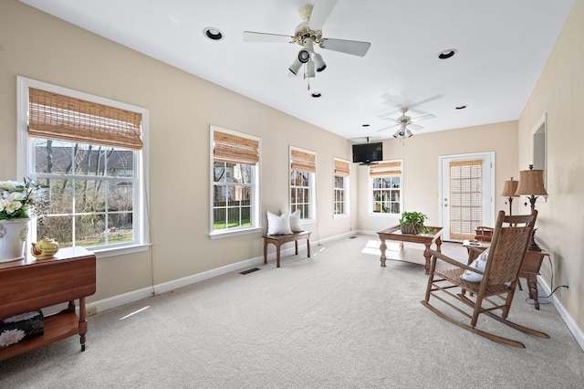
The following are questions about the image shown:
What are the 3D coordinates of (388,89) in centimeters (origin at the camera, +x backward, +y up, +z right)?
(-400, 163, 149)

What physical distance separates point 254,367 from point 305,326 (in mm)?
677

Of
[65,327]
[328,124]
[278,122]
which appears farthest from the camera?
[328,124]

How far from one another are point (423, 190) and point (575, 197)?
15.0 ft

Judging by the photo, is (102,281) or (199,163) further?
(199,163)

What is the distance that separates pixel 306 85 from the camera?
3.90 m

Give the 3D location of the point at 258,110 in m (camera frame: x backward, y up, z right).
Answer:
(-4.55, 1.47, -0.59)

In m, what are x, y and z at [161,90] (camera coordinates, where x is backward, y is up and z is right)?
(-3.21, 1.29, -1.62)

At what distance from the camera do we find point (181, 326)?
2.36 metres

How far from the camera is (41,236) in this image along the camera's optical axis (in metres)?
2.43

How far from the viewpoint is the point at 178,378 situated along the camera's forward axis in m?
1.70

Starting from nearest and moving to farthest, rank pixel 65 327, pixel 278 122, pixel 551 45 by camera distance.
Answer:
pixel 65 327, pixel 551 45, pixel 278 122

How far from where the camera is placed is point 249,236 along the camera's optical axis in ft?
14.3

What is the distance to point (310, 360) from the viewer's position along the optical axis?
1886 millimetres

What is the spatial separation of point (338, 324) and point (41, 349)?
7.92 feet

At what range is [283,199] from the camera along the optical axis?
505 centimetres

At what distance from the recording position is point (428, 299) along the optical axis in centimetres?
275

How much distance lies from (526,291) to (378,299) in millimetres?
1937

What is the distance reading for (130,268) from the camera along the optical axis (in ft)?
9.47

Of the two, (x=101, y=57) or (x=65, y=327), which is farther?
(x=101, y=57)

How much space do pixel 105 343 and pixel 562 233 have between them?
4.32 metres

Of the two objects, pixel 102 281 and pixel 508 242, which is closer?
pixel 508 242

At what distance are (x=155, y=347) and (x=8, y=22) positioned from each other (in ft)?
9.75
